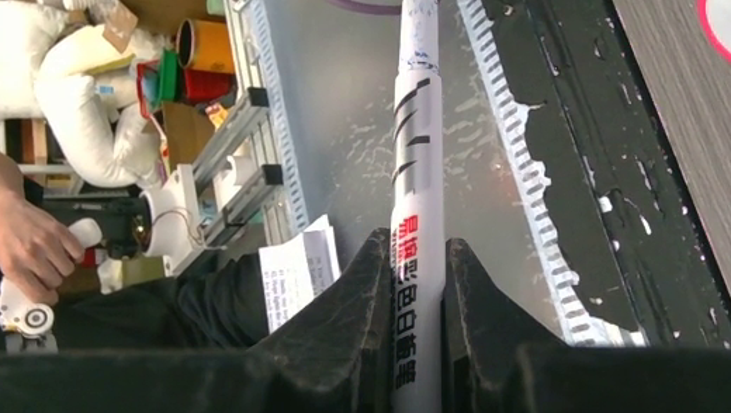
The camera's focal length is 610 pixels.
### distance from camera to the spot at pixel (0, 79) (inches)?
Depth: 124.3 inches.

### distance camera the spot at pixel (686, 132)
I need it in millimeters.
Estimated at 362 millimeters.

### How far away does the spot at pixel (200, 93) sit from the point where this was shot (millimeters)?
Depth: 2909 millimeters.

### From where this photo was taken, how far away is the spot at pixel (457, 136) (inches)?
Looks like 21.2 inches.

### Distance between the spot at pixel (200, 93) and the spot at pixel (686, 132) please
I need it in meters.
That's roughly 2.765 meters.

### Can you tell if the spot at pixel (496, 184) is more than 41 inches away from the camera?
nope

